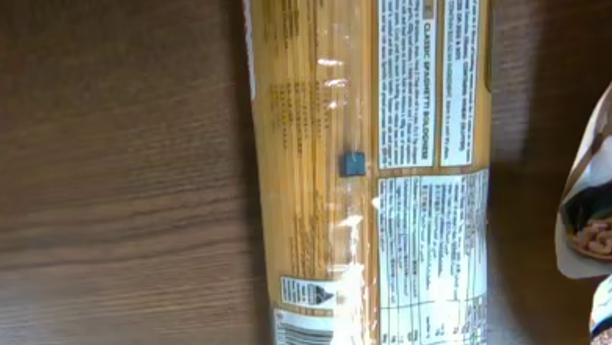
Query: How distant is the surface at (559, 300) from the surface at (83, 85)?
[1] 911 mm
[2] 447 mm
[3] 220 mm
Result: 3
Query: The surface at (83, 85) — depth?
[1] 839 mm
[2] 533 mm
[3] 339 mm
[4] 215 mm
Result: 4
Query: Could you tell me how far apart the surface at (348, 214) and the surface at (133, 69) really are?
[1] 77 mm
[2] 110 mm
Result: 2
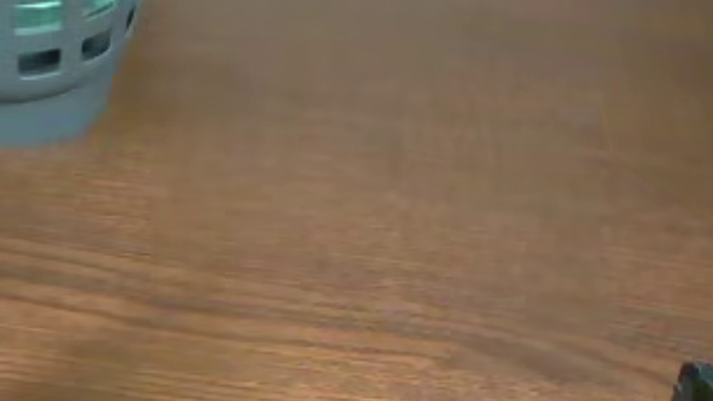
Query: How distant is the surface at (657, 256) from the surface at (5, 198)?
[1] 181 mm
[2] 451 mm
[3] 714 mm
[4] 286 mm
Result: 4
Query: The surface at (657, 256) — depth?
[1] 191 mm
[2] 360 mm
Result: 2
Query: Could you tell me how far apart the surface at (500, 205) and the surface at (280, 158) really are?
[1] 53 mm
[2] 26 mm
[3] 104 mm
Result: 3
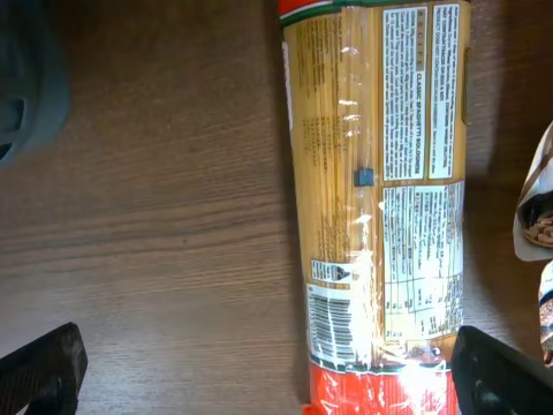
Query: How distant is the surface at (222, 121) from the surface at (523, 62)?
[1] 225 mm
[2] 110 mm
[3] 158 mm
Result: 3
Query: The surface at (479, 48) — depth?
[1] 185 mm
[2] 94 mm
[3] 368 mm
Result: 1
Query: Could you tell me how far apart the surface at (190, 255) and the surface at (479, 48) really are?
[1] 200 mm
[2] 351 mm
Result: 1
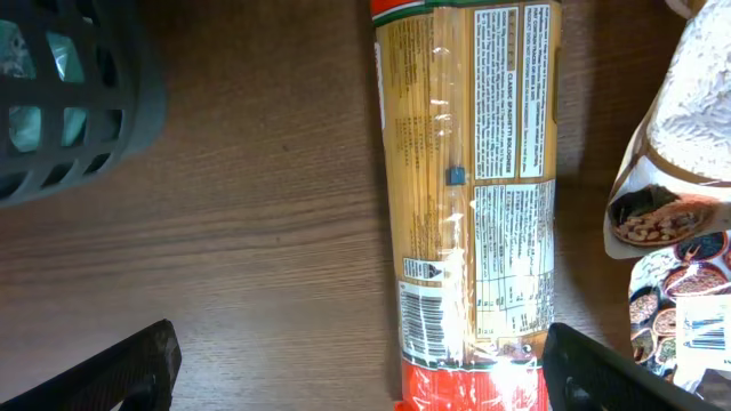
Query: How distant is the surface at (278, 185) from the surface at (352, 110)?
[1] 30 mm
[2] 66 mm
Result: 2
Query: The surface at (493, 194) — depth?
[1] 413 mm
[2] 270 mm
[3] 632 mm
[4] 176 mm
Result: 4
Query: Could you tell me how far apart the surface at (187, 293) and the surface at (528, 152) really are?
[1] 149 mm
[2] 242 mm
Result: 2
